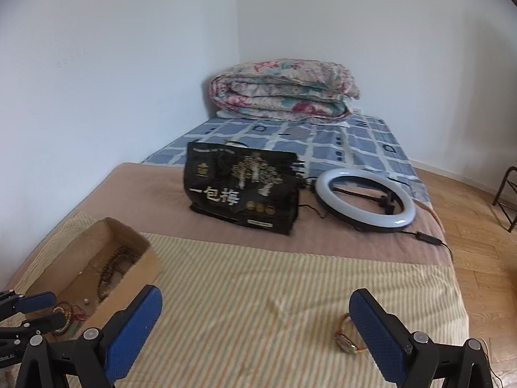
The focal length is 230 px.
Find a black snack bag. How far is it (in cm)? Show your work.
Location: (246, 187)
Endpoints: (237, 224), (246, 148)
Size in pixels = √((246 − 237)² + (224 − 148)²) = 77 px
True size ≈ 14.6 cm
Depth = focal length × true size ÷ size in pixels = 230 × 14.6 ÷ 77 = 43.6 cm
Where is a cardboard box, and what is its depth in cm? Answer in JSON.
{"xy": [72, 277], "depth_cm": 32.7}
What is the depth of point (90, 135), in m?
0.533
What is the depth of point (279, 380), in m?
0.222
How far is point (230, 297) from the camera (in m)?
0.319
